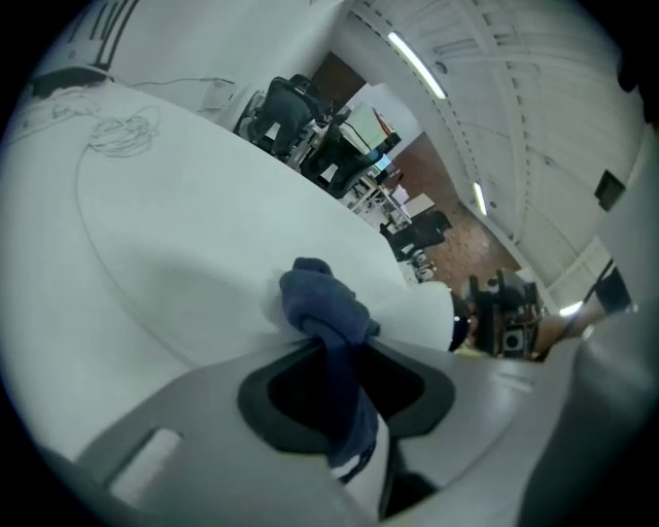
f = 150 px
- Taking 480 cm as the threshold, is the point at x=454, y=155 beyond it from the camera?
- no
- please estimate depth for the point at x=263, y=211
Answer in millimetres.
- 184 mm
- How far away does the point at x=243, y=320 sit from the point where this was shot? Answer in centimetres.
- 10.2 cm
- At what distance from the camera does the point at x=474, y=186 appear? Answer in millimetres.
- 3158 mm
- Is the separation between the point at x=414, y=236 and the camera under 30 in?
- no
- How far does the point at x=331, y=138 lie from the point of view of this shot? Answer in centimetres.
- 109.1 cm
